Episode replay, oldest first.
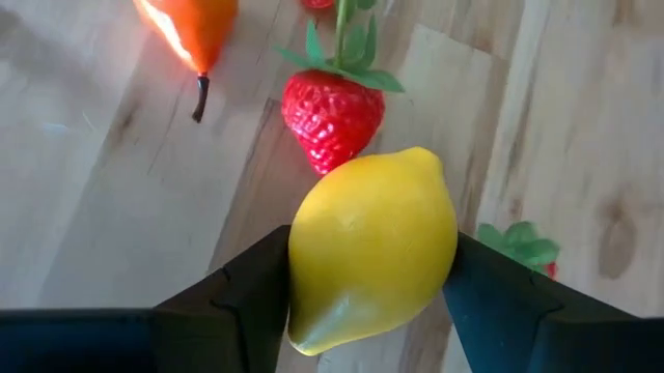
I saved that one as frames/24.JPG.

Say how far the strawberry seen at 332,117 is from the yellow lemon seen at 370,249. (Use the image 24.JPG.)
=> 1.6 inches
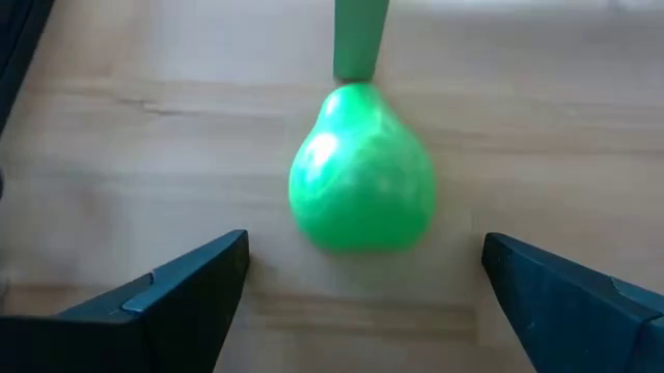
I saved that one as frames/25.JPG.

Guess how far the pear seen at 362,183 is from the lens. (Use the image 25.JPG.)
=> 3.6 inches
